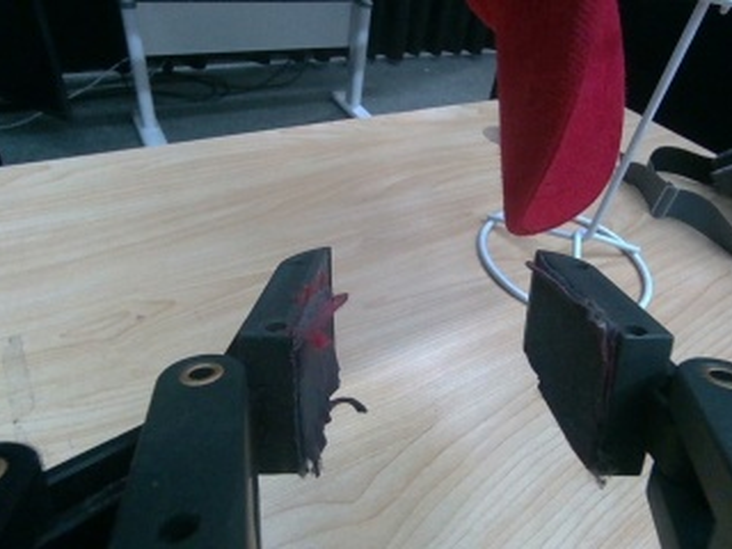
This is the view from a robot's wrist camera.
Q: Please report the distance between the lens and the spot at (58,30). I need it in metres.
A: 1.766
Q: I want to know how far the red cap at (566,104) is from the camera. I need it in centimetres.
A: 12.0
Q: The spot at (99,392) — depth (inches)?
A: 10.2
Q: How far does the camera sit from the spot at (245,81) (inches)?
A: 81.4
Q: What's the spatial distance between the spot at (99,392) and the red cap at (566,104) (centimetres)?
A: 25.3
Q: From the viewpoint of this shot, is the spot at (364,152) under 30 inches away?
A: Yes
